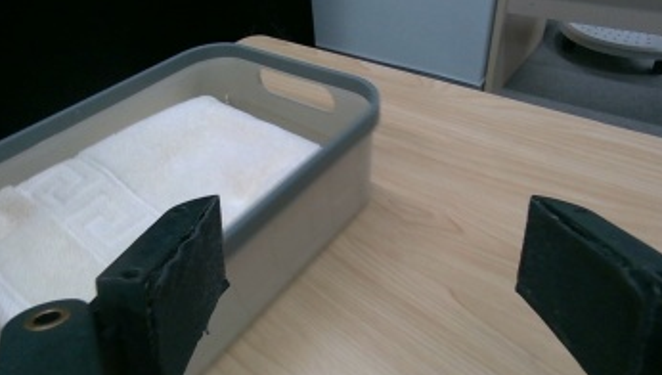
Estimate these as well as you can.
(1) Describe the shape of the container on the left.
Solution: It is rectangular with rounded corners and an open top.
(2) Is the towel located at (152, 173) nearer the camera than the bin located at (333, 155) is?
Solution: No
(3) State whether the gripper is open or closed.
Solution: The gripper is open, with its two fingers wide apart.
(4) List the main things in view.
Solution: Gripper fingers, a bin, white towels, a wooden tabletop
